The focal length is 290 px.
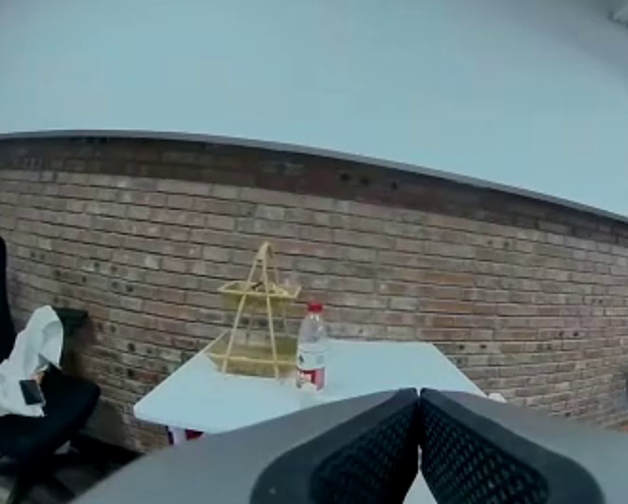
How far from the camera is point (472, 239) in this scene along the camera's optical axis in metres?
1.042

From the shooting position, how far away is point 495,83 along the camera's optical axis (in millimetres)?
900

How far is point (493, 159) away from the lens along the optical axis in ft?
2.985

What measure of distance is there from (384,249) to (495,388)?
0.816m

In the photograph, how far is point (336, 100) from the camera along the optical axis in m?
0.959

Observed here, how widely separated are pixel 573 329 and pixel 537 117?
1.047 meters

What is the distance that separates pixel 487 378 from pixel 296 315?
0.862 metres

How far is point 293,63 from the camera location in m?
0.971

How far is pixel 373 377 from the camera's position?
2.525 feet

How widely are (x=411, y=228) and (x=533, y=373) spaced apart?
91.8 cm

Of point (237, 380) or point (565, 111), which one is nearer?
point (237, 380)

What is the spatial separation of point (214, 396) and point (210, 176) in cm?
79.5

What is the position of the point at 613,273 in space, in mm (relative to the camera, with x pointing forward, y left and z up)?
(968, -1525, -127)

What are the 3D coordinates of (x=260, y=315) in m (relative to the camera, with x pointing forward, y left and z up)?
(1.119, 0.205, -0.237)

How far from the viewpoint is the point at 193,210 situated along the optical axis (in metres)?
1.138

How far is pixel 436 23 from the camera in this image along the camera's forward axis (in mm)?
918

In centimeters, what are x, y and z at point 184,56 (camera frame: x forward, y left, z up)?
(100.8, 53.6, 71.9)

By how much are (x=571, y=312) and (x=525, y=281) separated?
34.2 cm

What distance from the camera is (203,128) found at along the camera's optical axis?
1.002 m

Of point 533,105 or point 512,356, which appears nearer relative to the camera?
point 533,105
